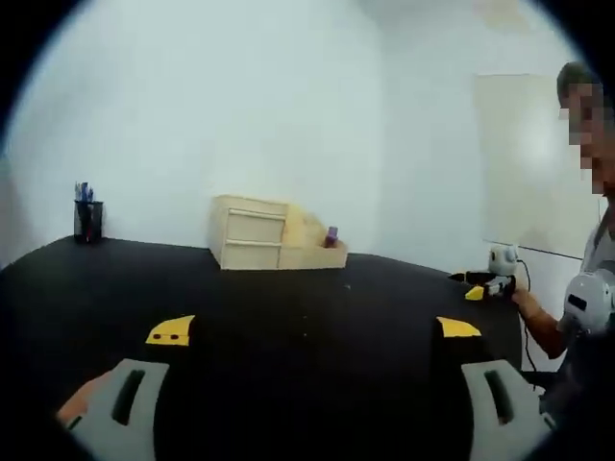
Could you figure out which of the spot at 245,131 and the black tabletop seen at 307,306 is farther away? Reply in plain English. Of the spot at 245,131 and the black tabletop seen at 307,306, the more remote from the camera is the spot at 245,131.
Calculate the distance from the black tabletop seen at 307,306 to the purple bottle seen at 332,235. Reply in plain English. distance from the black tabletop seen at 307,306 to the purple bottle seen at 332,235 is roughly 0.320 m
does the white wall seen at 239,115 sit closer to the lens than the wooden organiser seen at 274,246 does Nope.
